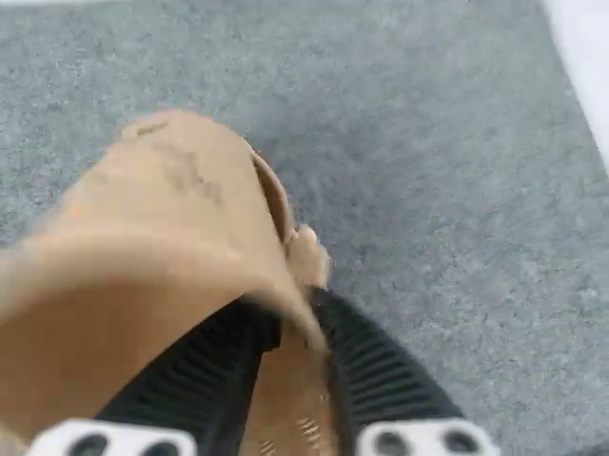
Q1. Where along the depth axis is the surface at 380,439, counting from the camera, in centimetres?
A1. 7.6

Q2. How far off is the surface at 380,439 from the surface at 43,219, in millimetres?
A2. 313

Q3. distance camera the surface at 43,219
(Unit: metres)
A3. 0.308

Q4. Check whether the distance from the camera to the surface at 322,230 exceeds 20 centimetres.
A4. Yes

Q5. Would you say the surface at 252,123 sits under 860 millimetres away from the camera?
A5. Yes

